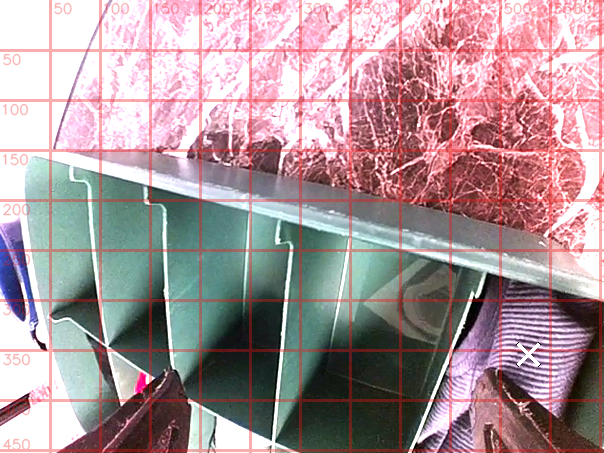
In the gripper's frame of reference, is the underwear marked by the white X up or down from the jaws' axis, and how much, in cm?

0.4 centimeters up

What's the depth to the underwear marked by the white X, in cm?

10.3 centimeters

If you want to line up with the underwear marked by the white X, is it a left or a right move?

Right

